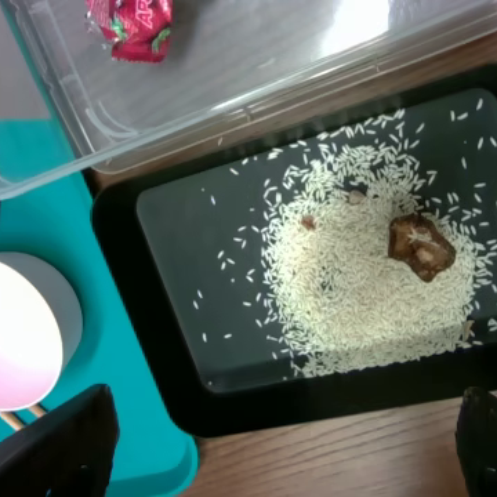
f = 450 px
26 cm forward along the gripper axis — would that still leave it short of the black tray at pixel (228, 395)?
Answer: No
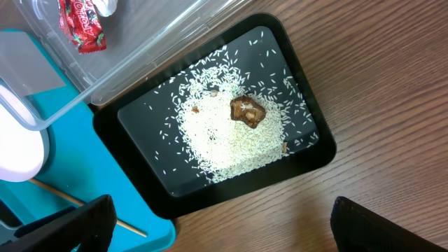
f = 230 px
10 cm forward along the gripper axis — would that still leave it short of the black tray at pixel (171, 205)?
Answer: Yes
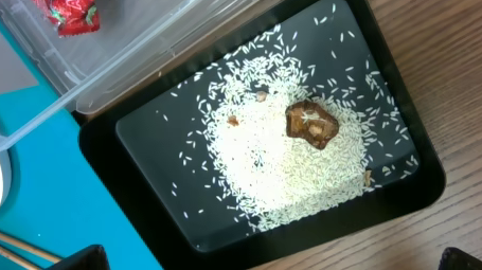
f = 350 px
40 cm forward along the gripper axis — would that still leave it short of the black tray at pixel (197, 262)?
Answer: No
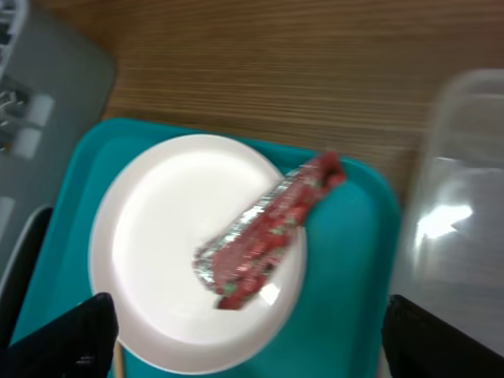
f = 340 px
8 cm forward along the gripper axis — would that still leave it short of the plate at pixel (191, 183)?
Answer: Yes
